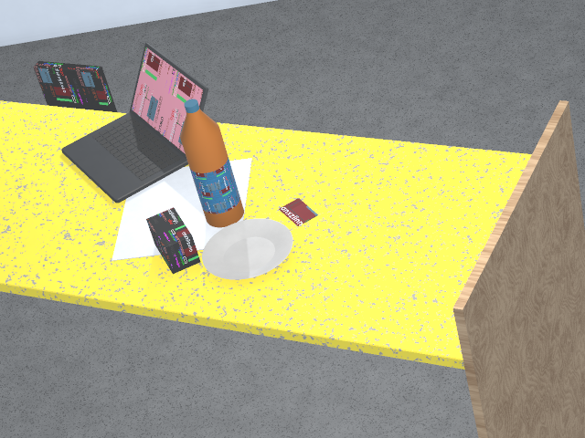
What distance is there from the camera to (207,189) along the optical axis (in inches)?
135.15

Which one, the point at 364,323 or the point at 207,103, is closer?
the point at 364,323

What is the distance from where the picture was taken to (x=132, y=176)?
370.6 centimetres

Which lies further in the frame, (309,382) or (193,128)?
(309,382)

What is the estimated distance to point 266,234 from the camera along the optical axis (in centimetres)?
343.4

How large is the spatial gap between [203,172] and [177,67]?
0.434 meters

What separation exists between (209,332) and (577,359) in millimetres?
1222

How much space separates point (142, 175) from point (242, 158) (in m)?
0.241

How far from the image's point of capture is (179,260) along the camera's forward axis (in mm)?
3393

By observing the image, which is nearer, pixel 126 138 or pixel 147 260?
pixel 147 260

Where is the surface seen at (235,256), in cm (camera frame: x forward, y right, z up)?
(340.1, -12.4, -8.2)

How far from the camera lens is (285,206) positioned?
3510 millimetres

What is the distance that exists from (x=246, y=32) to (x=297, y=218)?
2342 millimetres

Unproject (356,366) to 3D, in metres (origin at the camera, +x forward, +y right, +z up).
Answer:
(4.235, 0.171, -0.398)

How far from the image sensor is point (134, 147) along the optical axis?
12.461 ft

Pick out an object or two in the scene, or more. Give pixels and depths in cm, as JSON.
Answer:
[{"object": "laptop", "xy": [141, 132], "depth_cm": 384.3}, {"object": "card", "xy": [298, 212], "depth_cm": 348.4}]

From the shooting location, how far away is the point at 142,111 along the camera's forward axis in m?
3.876

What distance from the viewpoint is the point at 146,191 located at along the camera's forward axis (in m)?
3.666
